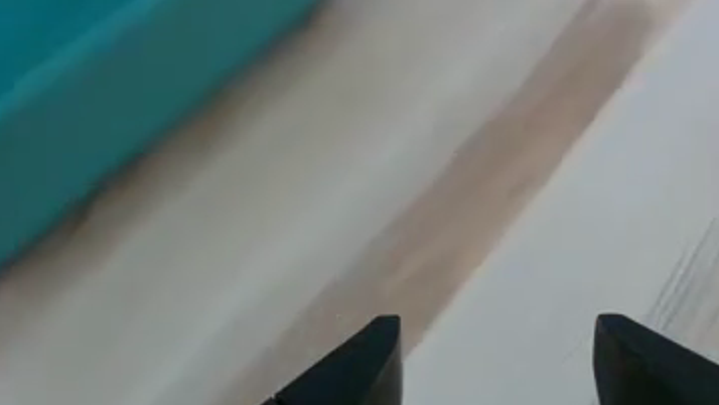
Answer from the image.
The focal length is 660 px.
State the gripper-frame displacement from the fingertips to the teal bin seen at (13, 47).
Left 159 millimeters, up 39 millimeters, forward 136 millimeters

